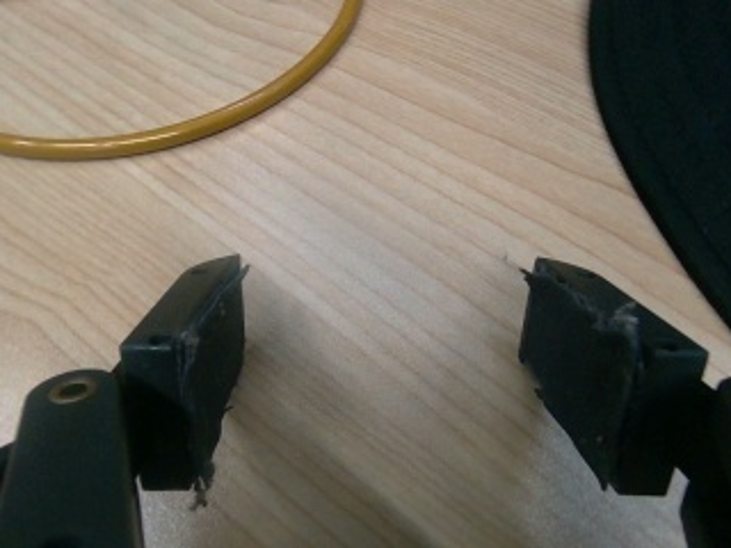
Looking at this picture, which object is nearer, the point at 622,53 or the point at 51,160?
the point at 51,160

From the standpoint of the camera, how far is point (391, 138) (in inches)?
5.83

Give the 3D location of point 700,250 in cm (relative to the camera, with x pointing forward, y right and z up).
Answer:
(13.4, 8.7, 0.6)

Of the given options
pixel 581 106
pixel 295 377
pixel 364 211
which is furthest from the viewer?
pixel 581 106

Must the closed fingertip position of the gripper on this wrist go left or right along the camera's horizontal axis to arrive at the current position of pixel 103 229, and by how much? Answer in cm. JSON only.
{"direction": "left", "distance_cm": 7.2}

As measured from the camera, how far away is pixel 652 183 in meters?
0.143

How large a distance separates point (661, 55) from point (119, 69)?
17.5cm

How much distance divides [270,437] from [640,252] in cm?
10.5

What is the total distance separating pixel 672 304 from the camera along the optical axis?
12.8cm

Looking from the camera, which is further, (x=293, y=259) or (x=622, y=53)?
(x=622, y=53)

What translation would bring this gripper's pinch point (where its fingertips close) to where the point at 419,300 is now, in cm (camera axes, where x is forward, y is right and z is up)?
(1.1, 1.1, 0.0)

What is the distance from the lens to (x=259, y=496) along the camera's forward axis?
102mm

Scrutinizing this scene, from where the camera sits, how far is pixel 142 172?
13.9cm

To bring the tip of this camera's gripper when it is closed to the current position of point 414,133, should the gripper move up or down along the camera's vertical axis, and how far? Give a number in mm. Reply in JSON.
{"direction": "up", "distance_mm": 48}

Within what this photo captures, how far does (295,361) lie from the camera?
116mm

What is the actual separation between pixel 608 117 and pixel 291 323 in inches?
4.52

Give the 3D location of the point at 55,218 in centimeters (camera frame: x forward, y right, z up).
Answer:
(13.0, -8.5, 1.5)

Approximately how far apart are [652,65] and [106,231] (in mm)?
173

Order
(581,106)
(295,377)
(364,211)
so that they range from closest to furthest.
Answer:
(295,377), (364,211), (581,106)

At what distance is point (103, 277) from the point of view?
123 mm

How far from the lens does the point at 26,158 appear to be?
13.9 cm

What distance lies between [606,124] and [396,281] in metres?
0.086

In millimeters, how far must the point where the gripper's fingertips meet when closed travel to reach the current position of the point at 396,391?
21

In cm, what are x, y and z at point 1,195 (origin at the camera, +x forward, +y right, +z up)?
(13.3, -10.3, 2.2)

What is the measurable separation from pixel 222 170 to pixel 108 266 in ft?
0.134

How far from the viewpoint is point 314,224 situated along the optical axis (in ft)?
0.436

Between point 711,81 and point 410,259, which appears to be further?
point 711,81
